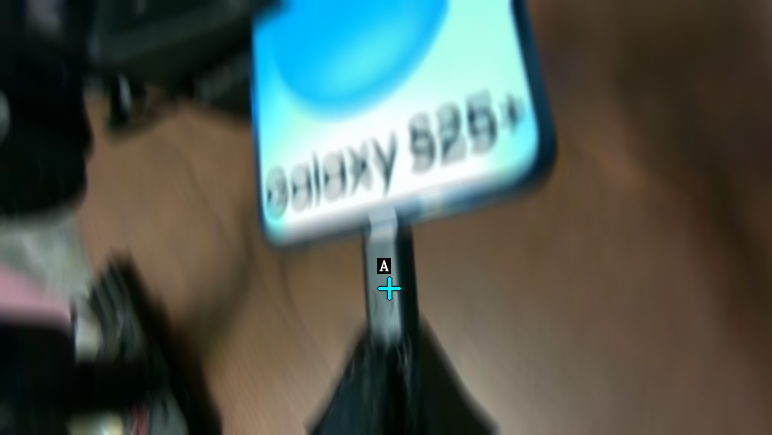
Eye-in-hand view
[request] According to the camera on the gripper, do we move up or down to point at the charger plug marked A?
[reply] up
